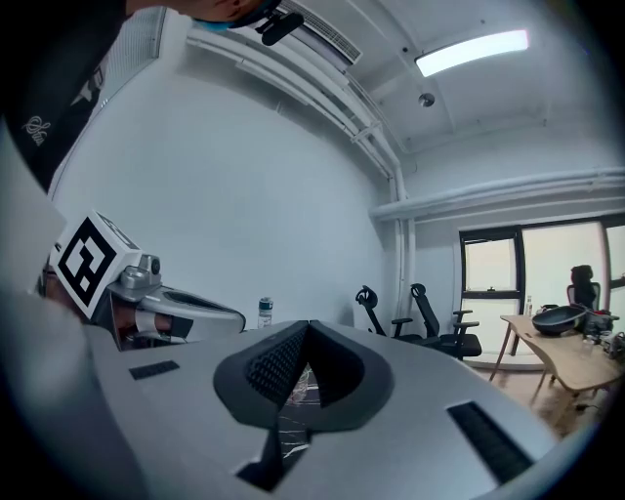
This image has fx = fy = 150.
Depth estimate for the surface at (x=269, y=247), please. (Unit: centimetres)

~107.0 cm

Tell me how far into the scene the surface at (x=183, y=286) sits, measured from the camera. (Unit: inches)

~26.5 in

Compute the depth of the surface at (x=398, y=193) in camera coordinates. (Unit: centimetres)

~185.2 cm

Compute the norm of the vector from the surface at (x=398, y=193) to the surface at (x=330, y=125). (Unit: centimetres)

~136.6 cm

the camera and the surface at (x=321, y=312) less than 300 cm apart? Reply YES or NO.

YES

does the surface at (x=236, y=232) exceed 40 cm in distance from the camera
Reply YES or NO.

YES

